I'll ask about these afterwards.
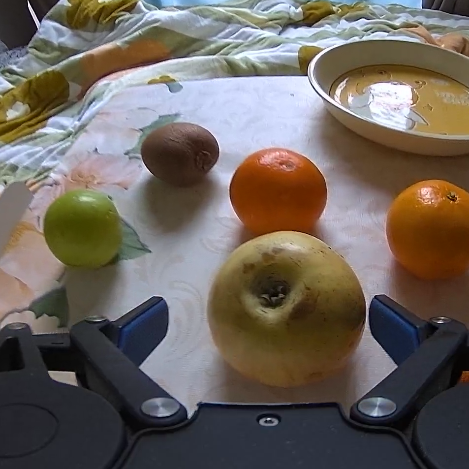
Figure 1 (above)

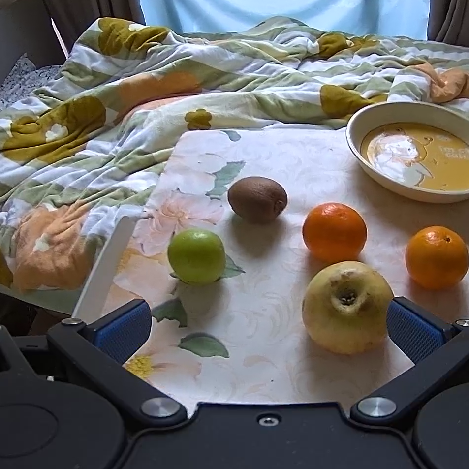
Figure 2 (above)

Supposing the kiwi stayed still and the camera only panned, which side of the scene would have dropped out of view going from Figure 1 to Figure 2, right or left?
Right.

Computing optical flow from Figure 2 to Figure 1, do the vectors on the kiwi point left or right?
Left.

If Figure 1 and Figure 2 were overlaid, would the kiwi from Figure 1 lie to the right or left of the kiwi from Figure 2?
Left.

